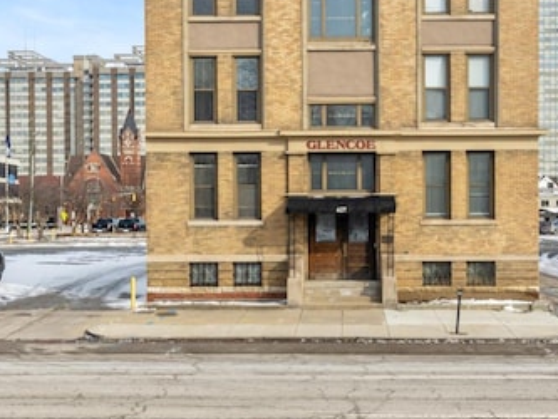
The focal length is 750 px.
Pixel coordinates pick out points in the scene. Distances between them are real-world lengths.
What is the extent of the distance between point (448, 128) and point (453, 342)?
757 cm

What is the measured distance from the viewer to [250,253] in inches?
930

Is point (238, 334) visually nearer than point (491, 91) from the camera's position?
Yes

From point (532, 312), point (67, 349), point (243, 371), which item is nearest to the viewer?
point (243, 371)

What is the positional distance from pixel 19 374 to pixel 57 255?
33.4m

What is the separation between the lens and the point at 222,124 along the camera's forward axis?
23751mm

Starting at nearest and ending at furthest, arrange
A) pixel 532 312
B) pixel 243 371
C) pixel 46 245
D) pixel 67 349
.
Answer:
1. pixel 243 371
2. pixel 67 349
3. pixel 532 312
4. pixel 46 245

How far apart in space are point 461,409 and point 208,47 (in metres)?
15.6

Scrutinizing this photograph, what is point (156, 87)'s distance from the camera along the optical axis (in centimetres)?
2365

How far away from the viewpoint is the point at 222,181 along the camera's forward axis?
77.6 feet

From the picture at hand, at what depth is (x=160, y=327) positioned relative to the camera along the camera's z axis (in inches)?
792

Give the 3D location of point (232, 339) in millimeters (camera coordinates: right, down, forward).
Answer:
(-1134, 3186, 18769)

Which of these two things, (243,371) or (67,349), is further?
(67,349)

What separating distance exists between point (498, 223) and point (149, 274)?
11.0 m

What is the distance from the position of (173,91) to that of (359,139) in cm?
605

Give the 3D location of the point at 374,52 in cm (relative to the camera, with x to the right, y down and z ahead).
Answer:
(298, -490, 2306)

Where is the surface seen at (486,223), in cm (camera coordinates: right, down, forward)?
(642, 44, 2274)

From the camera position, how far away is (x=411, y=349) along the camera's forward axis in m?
17.2

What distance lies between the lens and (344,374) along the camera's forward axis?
47.0 feet

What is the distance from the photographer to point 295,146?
23.1m

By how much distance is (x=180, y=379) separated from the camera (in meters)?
14.0

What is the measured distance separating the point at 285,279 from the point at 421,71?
776 cm

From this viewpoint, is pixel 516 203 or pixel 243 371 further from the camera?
pixel 516 203
